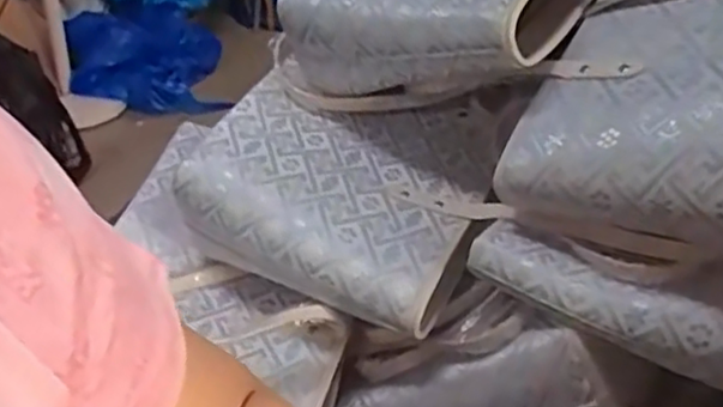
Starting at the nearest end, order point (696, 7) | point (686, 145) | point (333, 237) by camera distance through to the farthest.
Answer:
1. point (686, 145)
2. point (696, 7)
3. point (333, 237)

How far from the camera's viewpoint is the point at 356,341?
729mm

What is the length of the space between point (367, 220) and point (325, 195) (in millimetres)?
47

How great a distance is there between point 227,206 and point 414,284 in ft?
0.61

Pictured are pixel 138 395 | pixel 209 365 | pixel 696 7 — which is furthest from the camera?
pixel 696 7

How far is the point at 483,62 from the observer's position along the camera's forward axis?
60.7cm

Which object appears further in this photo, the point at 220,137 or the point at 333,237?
the point at 220,137

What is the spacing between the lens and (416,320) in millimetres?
624

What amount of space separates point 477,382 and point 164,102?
2021 mm

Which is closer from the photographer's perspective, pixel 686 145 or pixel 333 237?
pixel 686 145

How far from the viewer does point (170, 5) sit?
8.725 ft

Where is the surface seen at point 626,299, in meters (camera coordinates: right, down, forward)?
(0.188, 0.068, 0.562)

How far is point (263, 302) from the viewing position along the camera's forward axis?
2.473 feet

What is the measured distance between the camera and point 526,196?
1.920 feet

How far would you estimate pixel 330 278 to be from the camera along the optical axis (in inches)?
25.63

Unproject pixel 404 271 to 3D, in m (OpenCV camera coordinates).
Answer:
(0.035, 0.055, 0.640)

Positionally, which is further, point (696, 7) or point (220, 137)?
point (220, 137)

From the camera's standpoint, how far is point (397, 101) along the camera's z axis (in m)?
0.79

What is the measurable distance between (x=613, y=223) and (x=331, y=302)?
0.777 ft

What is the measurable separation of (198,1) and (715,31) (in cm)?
238.8

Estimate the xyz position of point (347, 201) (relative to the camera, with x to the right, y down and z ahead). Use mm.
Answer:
(-13, -2, 695)

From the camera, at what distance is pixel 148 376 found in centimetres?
29.2

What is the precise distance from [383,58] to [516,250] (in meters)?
0.20
